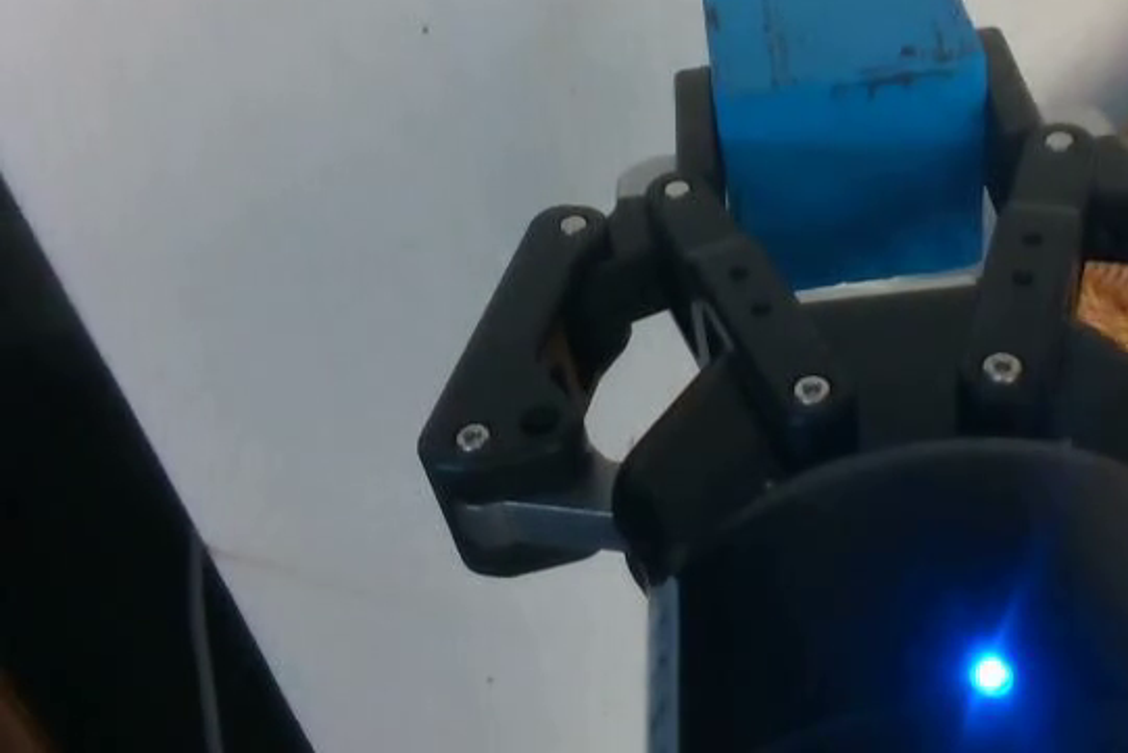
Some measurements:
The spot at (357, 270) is 0 cm above the table.
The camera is 40 cm above the table.
